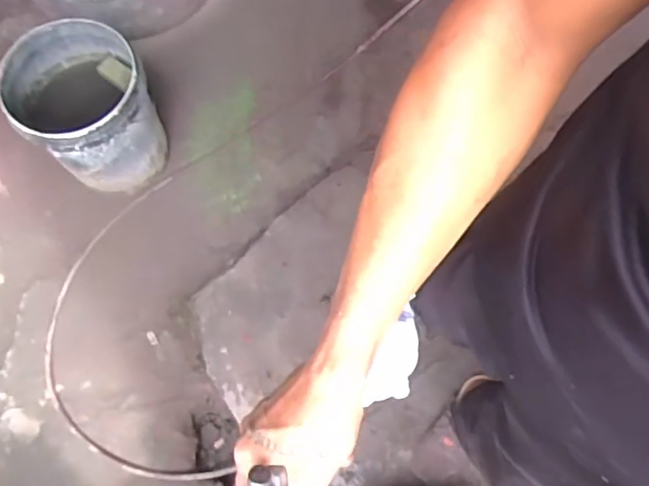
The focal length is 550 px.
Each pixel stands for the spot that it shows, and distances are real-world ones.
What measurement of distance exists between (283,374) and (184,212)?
494 mm

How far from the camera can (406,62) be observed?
5.482 ft

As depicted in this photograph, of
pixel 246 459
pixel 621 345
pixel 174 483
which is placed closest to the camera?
pixel 621 345

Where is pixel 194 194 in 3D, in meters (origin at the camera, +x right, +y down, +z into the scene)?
(-0.344, -0.127, 1.454)

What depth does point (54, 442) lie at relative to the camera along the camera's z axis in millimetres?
1288

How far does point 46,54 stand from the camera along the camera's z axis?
50.16 inches

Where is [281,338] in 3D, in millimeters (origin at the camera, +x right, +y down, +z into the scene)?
(-103, 227, 1311)

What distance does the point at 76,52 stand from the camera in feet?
4.24

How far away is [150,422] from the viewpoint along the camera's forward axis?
4.280 ft

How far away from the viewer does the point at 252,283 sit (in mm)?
1327

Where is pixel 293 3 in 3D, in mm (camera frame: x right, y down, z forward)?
(-95, -739, 1711)

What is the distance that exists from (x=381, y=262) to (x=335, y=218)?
105.7 cm

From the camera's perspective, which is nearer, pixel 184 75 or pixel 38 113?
pixel 38 113

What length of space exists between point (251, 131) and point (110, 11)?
0.50 meters

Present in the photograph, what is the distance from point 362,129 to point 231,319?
619 millimetres

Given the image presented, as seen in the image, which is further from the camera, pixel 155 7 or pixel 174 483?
pixel 155 7

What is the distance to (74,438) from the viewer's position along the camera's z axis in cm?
128.4

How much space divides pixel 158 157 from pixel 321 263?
0.50m

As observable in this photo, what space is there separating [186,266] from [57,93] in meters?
0.52

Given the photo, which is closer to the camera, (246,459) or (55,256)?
(246,459)

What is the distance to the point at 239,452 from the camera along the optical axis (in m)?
0.38

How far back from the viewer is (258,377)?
1.29 meters

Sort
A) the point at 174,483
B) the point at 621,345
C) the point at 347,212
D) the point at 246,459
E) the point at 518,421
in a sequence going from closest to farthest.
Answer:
the point at 621,345 < the point at 246,459 < the point at 518,421 < the point at 174,483 < the point at 347,212
